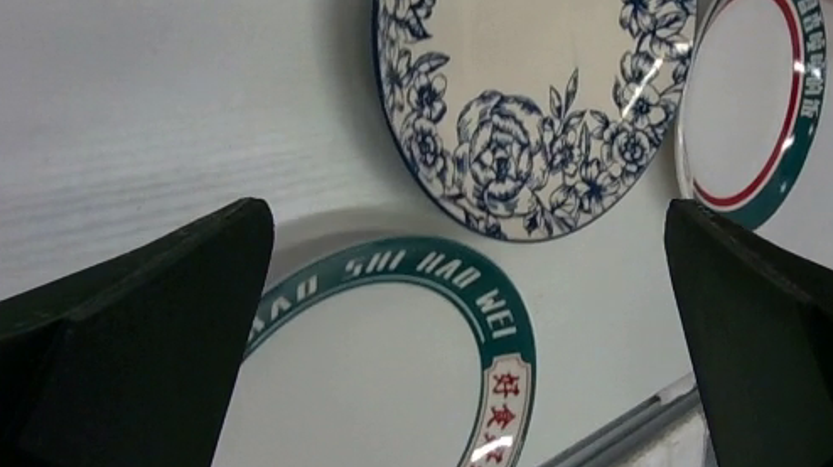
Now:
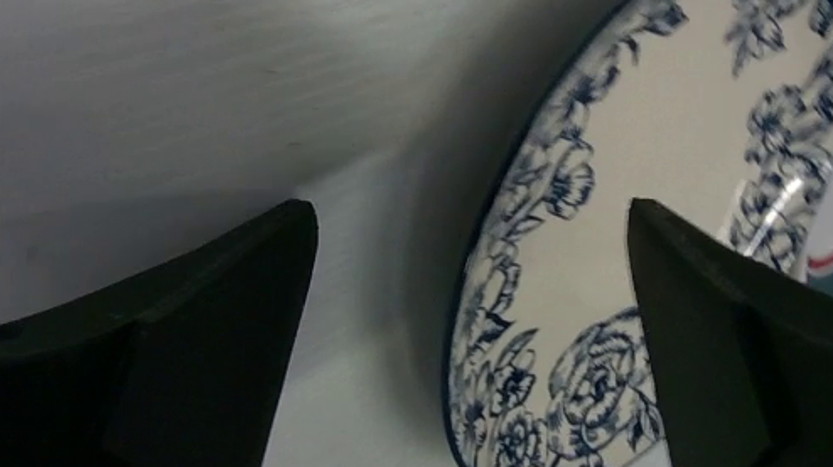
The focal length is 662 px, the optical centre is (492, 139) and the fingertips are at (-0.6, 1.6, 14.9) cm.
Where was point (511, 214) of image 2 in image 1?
out of view
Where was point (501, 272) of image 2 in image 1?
out of view
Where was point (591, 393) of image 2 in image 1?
[493, 167]
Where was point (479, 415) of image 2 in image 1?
[399, 86]
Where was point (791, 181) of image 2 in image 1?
[659, 59]
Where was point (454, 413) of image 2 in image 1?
[381, 60]
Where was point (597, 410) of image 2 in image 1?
[499, 188]
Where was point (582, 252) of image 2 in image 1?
[485, 12]
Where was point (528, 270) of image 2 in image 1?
out of view
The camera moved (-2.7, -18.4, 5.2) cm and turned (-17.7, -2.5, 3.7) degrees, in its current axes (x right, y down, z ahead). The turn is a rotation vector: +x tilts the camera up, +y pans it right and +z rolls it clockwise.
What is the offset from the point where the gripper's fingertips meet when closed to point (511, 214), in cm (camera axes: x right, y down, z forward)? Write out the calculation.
In image 1: out of view, so can't triangulate
Estimated depth ≈ 18.3 cm
Right of the camera = (x - centre x) · depth / focal length = (511 - 492) · 18.3 / 662 = 0.5 cm
Down from the camera = (y - centre y) · depth / focal length = (214 - 139) · 18.3 / 662 = 2.1 cm
From the fingertips = (right, down, depth) - fingertips = (0.5, 2.1, 18.3) - (-0.6, 1.6, 14.9) = (1.1, 0.5, 3.4) cm
Would closing now pinch that exact spot? no
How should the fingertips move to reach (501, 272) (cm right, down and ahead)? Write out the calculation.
In image 1: out of view, so can't triangulate
Estimated depth ≈ 19.0 cm
Right of the camera = (x - centre x) · depth / focal length = (501 - 492) · 19.0 / 662 = 0.3 cm
Down from the camera = (y - centre y) · depth / focal length = (272 - 139) · 19.0 / 662 = 3.8 cm
From the fingertips = (right, down, depth) - fingertips = (0.3, 3.8, 19.0) - (-0.6, 1.6, 14.9) = (0.9, 2.2, 4.1) cm
Would closing now pinch that exact spot? no
